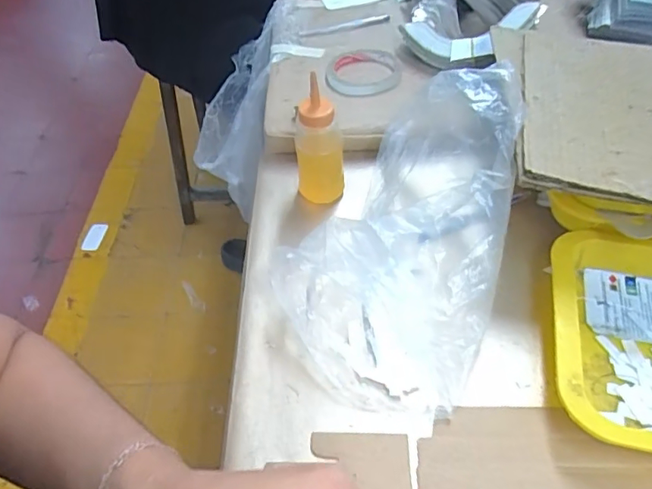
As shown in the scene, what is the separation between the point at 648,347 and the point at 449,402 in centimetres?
17.8

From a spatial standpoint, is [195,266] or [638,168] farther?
[195,266]

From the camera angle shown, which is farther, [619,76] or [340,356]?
[619,76]

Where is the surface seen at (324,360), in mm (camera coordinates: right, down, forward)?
(-2, 98, 443)

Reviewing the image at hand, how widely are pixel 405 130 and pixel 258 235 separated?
0.621 feet

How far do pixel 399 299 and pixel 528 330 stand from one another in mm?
119

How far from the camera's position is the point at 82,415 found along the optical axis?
284mm

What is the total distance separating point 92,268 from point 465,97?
1291 millimetres

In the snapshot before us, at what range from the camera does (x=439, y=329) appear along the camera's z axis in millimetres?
430

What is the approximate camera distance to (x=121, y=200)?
1569 mm

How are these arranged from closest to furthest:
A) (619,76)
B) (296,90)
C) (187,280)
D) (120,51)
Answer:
(619,76)
(296,90)
(187,280)
(120,51)

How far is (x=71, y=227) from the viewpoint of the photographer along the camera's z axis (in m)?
1.545

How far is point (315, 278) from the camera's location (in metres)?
0.495

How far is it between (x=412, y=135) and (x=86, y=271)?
3.983ft

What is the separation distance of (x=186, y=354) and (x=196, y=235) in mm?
366

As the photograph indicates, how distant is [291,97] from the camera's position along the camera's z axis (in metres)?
0.664

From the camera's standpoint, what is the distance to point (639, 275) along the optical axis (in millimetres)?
482

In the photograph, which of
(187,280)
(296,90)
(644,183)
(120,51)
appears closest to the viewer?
(644,183)

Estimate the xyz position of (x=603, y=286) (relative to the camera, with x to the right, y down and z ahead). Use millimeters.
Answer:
(257, 39, 484)

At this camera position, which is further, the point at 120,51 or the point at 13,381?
the point at 120,51

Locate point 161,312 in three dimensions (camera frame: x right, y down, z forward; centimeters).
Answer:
(-43.1, 17.8, 137.8)

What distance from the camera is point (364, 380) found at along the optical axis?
1.420 ft

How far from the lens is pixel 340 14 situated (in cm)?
79.8
